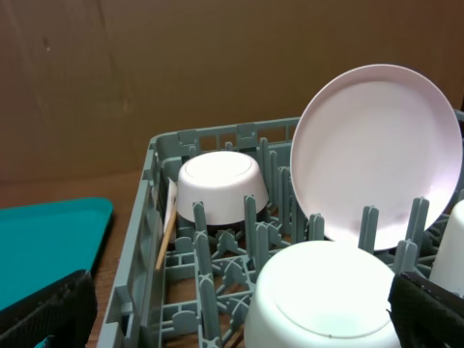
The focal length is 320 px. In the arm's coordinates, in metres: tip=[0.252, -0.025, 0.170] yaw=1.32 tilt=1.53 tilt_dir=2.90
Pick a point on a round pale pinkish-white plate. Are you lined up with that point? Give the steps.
Round pale pinkish-white plate: pixel (376, 156)
Going straight down, the gripper lands: below the image
Offset right in the image ~ 0.133 m
Offset up in the image ~ 0.231 m
Image right, in the arm's axes = (cos(yaw), sin(yaw)) = (cos(1.32), sin(1.32)) = (0.248, 0.969)
Image up, in the arm's axes = (-sin(yaw), cos(yaw)) = (-0.969, 0.248)
Move = offset right * image right + offset up * image up = 0.133 * (0.248, 0.969) + 0.231 * (-0.969, 0.248) = (-0.191, 0.186) m
Goal = tip + move = (0.252, -0.025) + (-0.191, 0.186) = (0.061, 0.161) m
Length of the move = sqrt((-0.191)**2 + 0.186**2) = 0.267 m
Lined up (within 0.02 m)? 0.267 >= 0.02, so no
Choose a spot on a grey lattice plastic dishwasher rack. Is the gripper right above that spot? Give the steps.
Grey lattice plastic dishwasher rack: pixel (227, 132)
Going straight down, the gripper lands: below the image
Offset right in the image ~ -0.035 m
Offset up in the image ~ 0.406 m
Image right, in the arm's axes = (cos(yaw), sin(yaw)) = (cos(1.32), sin(1.32)) = (0.248, 0.969)
Image up, in the arm's axes = (-sin(yaw), cos(yaw)) = (-0.969, 0.248)
Move = offset right * image right + offset up * image up = -0.035 * (0.248, 0.969) + 0.406 * (-0.969, 0.248) = (-0.402, 0.067) m
Goal = tip + move = (0.252, -0.025) + (-0.402, 0.067) = (-0.150, 0.042) m
Length of the move = sqrt((-0.402)**2 + 0.067**2) = 0.408 m
Lined up (within 0.02 m)? 0.408 >= 0.02, so no
